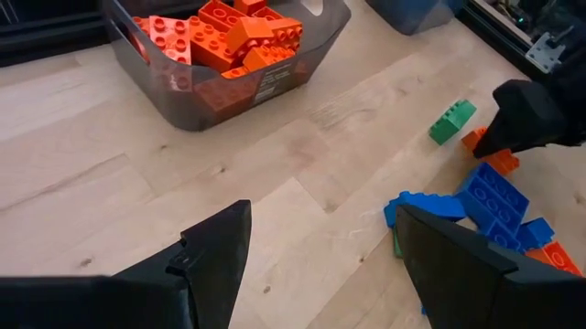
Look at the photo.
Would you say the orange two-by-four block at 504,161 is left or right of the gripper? Right.
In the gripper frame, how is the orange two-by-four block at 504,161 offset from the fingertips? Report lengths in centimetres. Right by 23.9 cm, down by 5.7 cm, forward by 23.9 cm.
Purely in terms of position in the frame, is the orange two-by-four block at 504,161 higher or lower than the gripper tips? Higher.
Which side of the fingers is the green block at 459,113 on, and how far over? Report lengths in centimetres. Right by 18.3 cm.
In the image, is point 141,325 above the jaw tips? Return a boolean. False.
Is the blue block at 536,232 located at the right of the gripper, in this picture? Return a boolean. True
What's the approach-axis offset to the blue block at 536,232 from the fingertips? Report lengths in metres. 0.156 m.
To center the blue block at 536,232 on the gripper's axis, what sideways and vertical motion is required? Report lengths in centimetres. Right by 22.8 cm, down by 10.4 cm.
